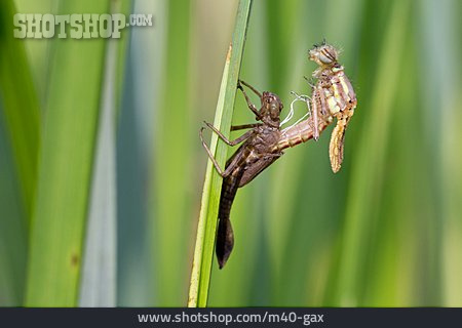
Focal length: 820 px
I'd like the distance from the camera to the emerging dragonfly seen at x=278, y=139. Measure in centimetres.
Depth: 9.4 cm.

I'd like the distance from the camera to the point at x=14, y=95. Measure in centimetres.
Depth: 7.6 cm.

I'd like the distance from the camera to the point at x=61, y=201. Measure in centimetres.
Depth: 6.6 cm.

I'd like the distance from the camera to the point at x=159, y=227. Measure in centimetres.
Depth: 8.5 cm.

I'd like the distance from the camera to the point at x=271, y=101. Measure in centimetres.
Depth: 9.1 cm.

